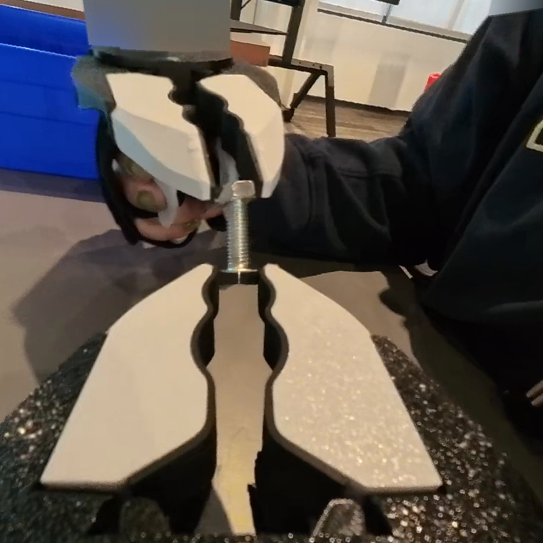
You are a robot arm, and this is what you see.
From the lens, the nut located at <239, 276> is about 5.1in away.
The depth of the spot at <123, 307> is 9.3in.
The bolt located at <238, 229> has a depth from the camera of 5.1in.
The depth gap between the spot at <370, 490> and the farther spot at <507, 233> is 6.9in.
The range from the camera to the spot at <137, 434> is 2.6in.
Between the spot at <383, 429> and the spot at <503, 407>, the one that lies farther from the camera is the spot at <503, 407>.
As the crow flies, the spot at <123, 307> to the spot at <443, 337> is 8.8in.
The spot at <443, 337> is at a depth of 11.4in.
